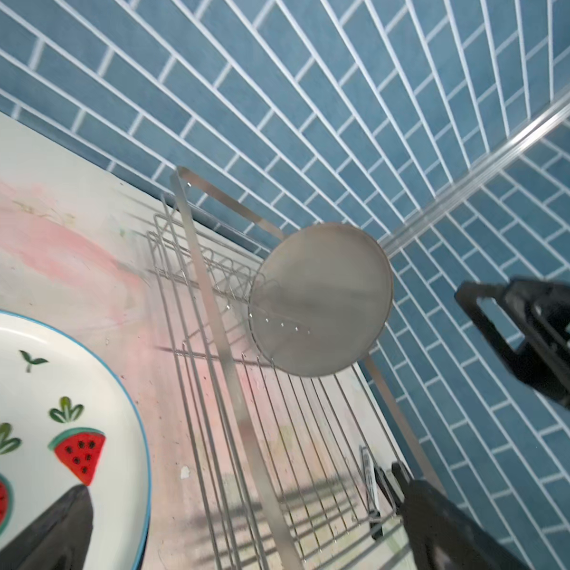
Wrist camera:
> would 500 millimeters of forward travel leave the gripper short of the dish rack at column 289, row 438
No
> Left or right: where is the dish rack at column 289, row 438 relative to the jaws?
Right
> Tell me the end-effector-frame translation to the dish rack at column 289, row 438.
Right: 60 millimeters, down: 240 millimeters and forward: 245 millimeters
